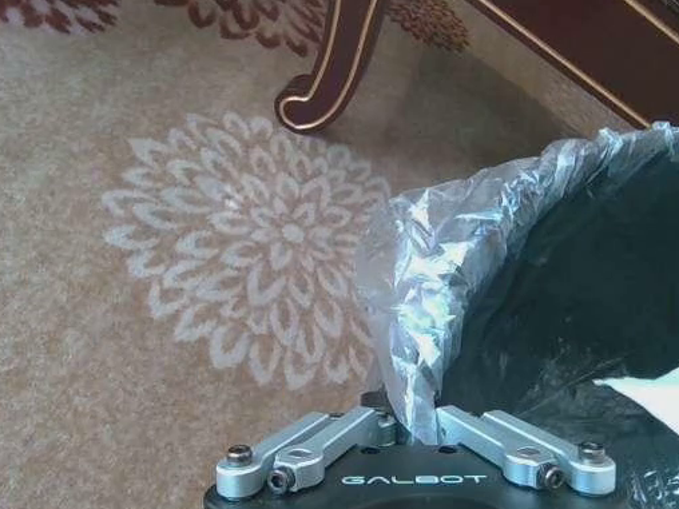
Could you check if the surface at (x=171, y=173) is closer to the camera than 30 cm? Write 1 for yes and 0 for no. 0
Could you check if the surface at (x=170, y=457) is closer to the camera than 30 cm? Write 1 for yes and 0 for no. 0
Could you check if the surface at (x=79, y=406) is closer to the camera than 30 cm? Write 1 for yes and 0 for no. 0
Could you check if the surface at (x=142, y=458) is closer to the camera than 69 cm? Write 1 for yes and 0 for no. 1
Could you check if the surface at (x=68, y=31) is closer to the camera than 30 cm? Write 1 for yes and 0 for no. 0
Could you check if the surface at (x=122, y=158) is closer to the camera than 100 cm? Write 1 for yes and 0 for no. 1
